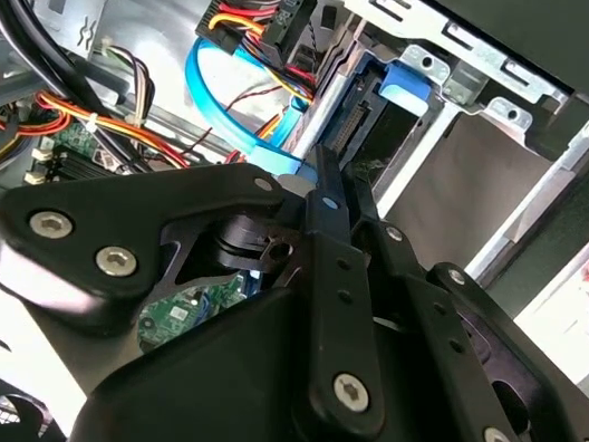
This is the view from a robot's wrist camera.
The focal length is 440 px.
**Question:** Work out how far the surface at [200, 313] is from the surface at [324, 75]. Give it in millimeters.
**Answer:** around 234 millimeters

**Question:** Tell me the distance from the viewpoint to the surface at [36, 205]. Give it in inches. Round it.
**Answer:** around 3 inches

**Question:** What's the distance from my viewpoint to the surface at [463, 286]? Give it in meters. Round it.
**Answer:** around 0.11 meters

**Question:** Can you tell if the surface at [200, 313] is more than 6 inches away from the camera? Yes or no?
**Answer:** yes

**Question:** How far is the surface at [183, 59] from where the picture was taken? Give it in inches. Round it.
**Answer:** around 12 inches

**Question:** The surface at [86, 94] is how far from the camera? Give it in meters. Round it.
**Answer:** around 0.22 meters

